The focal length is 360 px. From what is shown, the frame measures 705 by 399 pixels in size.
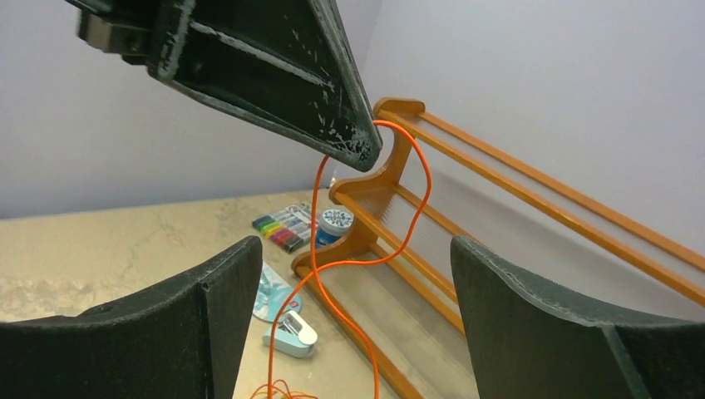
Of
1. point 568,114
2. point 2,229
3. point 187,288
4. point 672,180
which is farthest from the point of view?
point 2,229

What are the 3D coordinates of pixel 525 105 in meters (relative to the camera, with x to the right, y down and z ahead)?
(0.250, -0.149, 0.539)

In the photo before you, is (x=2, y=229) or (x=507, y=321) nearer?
(x=507, y=321)

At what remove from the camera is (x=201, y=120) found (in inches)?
26.77

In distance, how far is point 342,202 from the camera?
544mm

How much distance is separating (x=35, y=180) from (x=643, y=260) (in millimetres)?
822

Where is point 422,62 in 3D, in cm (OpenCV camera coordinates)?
(12.0, -27.1, 68.4)

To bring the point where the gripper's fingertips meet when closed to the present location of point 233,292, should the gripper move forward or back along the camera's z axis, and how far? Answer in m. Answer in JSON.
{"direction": "back", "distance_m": 0.036}

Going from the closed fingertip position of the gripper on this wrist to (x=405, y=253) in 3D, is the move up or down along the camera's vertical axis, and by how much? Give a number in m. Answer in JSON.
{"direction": "down", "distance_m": 0.046}

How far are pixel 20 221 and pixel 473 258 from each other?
70.4 cm

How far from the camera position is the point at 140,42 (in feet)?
0.39

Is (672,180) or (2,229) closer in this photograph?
(672,180)

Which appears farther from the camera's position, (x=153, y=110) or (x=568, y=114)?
(x=153, y=110)

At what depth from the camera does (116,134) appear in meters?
0.61

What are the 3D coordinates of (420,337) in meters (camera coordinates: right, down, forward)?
(0.096, 0.207, 0.566)

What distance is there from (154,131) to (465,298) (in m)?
0.67

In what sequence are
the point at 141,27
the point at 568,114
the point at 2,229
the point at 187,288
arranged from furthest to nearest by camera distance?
1. the point at 2,229
2. the point at 568,114
3. the point at 141,27
4. the point at 187,288

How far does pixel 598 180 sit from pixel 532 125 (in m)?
0.12

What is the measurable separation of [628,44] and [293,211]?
0.60 metres

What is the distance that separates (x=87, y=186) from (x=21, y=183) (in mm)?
85

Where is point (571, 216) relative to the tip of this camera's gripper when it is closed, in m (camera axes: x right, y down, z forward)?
(0.216, -0.004, 0.212)

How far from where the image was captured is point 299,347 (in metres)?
0.47

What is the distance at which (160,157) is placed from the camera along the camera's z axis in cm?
67.1

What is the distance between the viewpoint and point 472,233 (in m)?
0.63

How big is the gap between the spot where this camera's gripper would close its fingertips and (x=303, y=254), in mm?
460

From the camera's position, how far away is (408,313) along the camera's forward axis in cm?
60.3

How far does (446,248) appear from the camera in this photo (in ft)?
1.79
